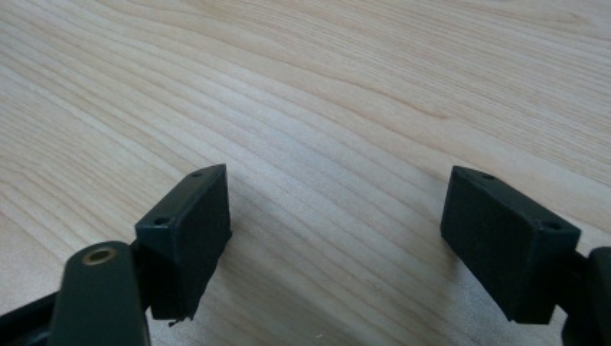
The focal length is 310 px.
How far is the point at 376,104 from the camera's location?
0.430 ft

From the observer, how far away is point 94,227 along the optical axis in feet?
0.349

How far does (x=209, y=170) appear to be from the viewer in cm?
8.6

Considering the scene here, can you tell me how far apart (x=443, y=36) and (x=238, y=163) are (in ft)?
0.381

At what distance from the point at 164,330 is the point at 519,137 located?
143mm

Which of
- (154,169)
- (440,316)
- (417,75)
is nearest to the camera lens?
(440,316)

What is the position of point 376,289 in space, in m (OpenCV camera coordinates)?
(0.022, 0.036, 0.096)

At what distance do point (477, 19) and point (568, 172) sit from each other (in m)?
0.088

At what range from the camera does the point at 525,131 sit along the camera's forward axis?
0.124 metres

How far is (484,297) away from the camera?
3.74 inches

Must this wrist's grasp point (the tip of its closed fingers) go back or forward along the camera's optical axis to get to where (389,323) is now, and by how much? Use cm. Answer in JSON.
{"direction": "back", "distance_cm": 2.1}

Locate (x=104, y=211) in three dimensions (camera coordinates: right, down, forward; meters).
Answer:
(-0.070, 0.013, 0.109)

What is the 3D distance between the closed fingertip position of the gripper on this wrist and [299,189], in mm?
11

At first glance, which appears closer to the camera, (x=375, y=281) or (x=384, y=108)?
(x=375, y=281)

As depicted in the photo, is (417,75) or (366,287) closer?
(366,287)

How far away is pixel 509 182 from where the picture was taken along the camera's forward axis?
0.114m

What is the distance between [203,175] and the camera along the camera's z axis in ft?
0.272

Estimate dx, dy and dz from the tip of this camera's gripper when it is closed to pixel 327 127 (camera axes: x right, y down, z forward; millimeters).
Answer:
(0, -27, 13)

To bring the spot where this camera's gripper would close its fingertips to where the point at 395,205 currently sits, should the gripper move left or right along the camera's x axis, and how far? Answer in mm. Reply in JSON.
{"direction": "right", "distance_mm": 23}

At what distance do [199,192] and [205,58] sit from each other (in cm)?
9.4

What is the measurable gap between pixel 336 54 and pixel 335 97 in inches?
1.05

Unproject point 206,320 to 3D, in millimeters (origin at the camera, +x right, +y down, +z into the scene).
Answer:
(-29, 44, 92)

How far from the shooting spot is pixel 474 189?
7.8 centimetres

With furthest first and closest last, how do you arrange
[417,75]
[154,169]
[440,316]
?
[417,75] > [154,169] > [440,316]

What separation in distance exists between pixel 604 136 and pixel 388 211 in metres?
0.095

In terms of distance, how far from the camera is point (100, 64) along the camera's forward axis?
14.3cm

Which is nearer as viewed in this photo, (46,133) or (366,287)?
(366,287)
